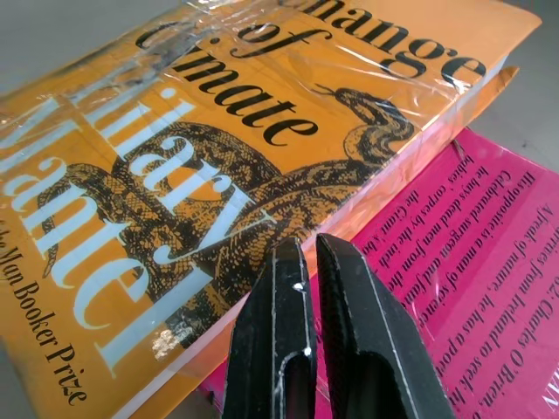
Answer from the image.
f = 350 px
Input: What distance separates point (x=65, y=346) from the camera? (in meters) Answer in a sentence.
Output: Point (x=65, y=346) sits 0.102m from the camera.
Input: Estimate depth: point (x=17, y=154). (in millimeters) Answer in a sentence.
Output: Looking through the camera, point (x=17, y=154) is about 142mm away.
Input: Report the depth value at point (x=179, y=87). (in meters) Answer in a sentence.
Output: The range from the camera to point (x=179, y=87) is 0.158m.
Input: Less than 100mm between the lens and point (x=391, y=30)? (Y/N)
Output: N
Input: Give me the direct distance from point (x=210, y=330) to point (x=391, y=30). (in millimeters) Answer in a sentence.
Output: Going straight from point (x=210, y=330) to point (x=391, y=30) covers 158mm.
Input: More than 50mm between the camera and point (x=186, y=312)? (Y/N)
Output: Y
